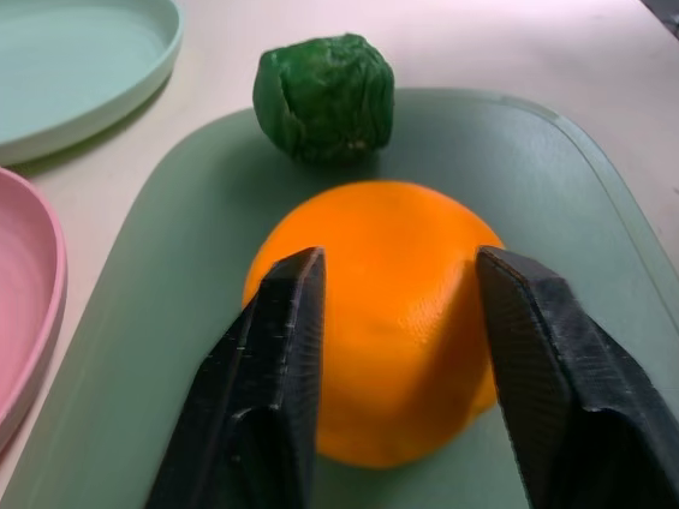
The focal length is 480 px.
1. If someone denied that the orange at (406,359) is farther from the camera than the bumpy green ball, would they be wrong or right?
right
2. If a portrait-mode effect kept the foreground crisp and blurred the background, which of the orange at (406,359) or the bumpy green ball would end up sharper?
the orange
